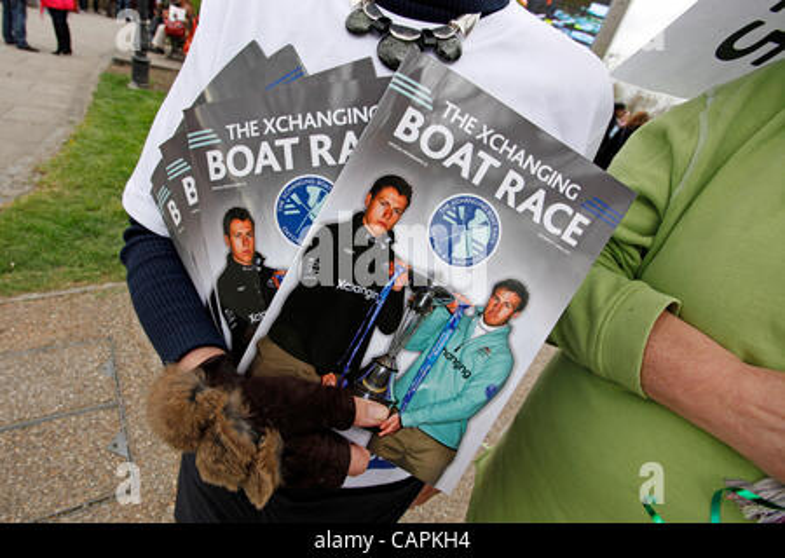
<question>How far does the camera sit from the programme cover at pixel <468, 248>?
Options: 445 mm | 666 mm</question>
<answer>445 mm</answer>
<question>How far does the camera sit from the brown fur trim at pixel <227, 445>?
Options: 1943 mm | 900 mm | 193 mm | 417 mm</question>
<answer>417 mm</answer>
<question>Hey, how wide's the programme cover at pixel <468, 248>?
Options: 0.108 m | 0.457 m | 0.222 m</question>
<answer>0.222 m</answer>
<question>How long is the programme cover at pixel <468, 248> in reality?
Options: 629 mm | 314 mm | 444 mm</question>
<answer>314 mm</answer>
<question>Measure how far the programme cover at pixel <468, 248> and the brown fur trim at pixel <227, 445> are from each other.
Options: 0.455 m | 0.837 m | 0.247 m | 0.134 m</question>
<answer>0.247 m</answer>
